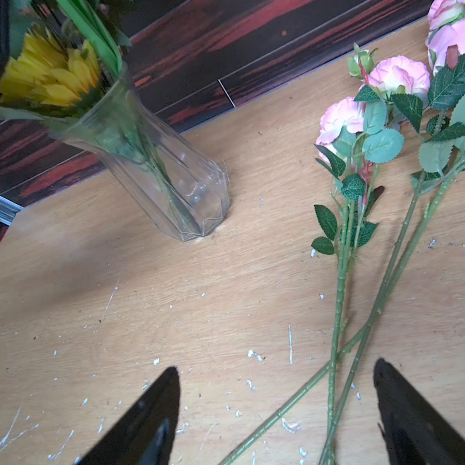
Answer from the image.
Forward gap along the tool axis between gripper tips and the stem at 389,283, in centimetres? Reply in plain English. The remaining forward travel before the fingers are even with the stem at 389,283 is 12.6 cm.
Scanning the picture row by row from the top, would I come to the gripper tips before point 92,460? Yes.
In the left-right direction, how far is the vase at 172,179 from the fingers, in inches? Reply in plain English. In the left-right direction, the vase at 172,179 is displaced from the claw by 4.6 in to the left.
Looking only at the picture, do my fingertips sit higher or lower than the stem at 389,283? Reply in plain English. The fingertips are lower in the picture.
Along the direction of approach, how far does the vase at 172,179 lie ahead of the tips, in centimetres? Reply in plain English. The vase at 172,179 lies ahead of the gripper tips, along the gripper axis, by 23.2 cm.
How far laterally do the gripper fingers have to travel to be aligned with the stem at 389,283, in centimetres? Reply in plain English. Lining my fingers up with the stem at 389,283 takes a sideways move of 10.3 cm to the right.
